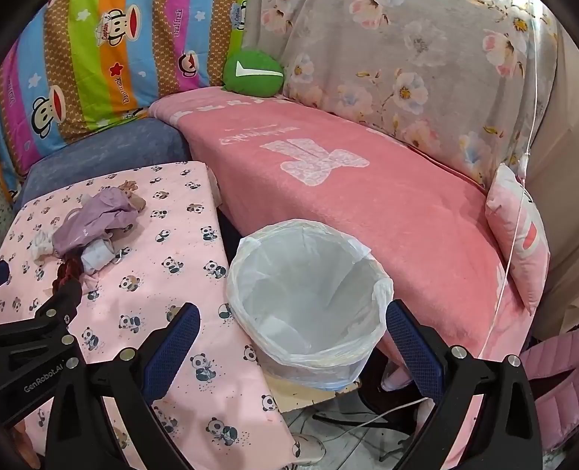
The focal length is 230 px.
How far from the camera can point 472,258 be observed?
0.389 m

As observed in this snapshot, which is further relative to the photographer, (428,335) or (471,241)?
(471,241)

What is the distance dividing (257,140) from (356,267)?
430 mm

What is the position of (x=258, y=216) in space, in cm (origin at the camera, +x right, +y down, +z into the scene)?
(-7.2, -4.4, 54.6)

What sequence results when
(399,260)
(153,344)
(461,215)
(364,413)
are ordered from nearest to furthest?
(153,344) → (399,260) → (461,215) → (364,413)

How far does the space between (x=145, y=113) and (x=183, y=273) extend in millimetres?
1042

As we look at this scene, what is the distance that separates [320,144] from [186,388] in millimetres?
667

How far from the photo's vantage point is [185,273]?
0.316 m

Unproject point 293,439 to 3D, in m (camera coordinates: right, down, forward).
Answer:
(0.004, 0.228, 0.183)

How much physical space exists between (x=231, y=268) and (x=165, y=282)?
104 mm

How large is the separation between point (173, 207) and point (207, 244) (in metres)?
0.128

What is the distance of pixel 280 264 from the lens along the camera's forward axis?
447 millimetres

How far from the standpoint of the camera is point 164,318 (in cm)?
25.9

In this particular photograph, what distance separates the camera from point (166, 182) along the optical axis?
475 mm

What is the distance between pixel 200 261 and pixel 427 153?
915mm

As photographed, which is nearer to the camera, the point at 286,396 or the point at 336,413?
the point at 286,396

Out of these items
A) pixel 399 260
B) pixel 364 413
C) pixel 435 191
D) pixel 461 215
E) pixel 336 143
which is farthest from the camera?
pixel 364 413

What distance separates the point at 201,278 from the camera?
31.5 centimetres

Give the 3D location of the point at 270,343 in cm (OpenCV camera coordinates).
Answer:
(-2.2, 12.4, 24.2)

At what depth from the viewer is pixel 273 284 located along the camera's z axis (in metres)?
0.468

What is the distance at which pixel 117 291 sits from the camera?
0.266 meters

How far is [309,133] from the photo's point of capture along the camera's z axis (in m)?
0.710

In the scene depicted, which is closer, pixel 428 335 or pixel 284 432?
pixel 428 335
